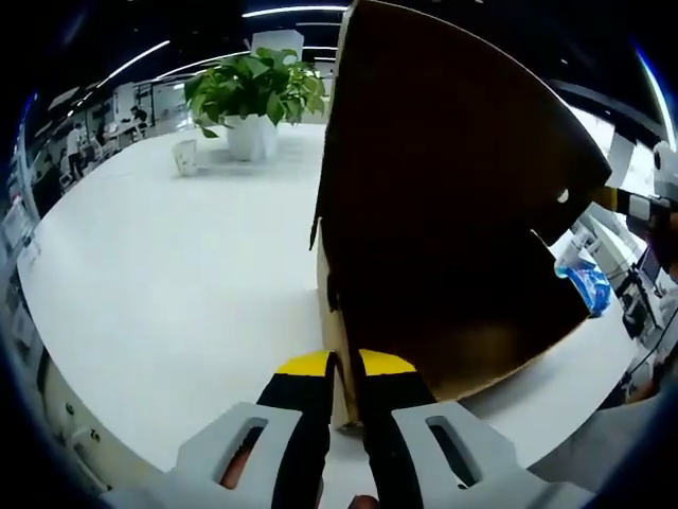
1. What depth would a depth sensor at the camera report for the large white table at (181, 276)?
The large white table at (181, 276) sits about 0.224 m away.
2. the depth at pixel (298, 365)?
About 0.089 m.
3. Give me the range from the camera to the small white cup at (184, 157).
About 0.397 m.
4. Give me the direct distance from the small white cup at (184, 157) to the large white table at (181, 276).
Approximately 0.361 m.
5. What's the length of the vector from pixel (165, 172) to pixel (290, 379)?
Roughly 0.679 m in a straight line.
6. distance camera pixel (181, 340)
I'd say 0.167 m.
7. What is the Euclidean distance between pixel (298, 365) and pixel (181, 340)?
Estimated: 0.169 m.
